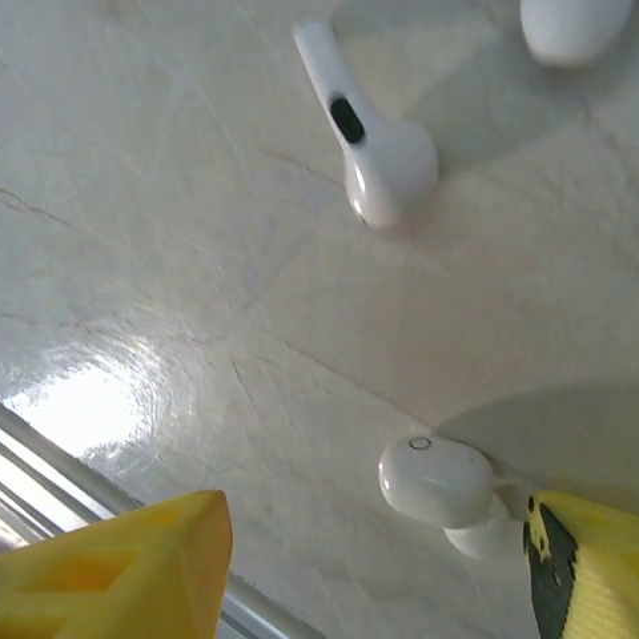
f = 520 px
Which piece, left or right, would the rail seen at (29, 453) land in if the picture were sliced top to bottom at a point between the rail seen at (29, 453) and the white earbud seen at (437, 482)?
left

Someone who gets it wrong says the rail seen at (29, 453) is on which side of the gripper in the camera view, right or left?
right

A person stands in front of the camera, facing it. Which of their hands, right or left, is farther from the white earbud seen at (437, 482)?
right

